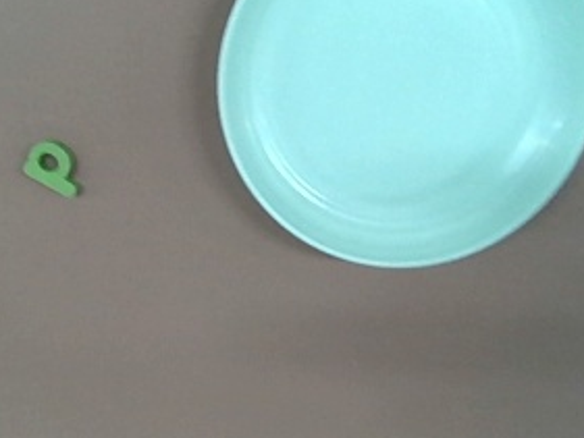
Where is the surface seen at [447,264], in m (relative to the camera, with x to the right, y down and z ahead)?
(0.091, 0.028, 0.483)

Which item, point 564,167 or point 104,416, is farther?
point 104,416

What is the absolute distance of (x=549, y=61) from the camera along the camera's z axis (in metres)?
0.442

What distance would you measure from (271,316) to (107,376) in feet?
0.363

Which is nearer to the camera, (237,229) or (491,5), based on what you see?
(491,5)

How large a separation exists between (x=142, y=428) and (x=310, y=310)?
0.134 m

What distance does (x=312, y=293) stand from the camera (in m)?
0.485

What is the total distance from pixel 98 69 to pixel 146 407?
21.2 cm

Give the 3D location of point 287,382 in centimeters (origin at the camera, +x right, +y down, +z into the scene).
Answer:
(-0.3, 10.3, 50.1)

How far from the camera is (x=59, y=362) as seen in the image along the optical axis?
19.28 inches

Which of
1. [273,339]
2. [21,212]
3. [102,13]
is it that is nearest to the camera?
[102,13]

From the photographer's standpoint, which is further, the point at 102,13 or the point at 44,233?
the point at 44,233

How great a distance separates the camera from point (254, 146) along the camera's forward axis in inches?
17.40

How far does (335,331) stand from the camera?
49.2cm

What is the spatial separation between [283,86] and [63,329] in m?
0.199

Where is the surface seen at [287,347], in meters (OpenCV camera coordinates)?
(-0.003, 0.080, 0.494)

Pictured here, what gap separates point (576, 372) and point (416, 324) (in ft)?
0.348

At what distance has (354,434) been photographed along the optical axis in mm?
513

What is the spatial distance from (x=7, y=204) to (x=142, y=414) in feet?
0.515

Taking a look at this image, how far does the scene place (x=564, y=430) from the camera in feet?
1.700

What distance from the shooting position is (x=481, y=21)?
1.442ft

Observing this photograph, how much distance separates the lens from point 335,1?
0.432 metres

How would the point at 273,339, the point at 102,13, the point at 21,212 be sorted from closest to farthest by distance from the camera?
the point at 102,13
the point at 21,212
the point at 273,339
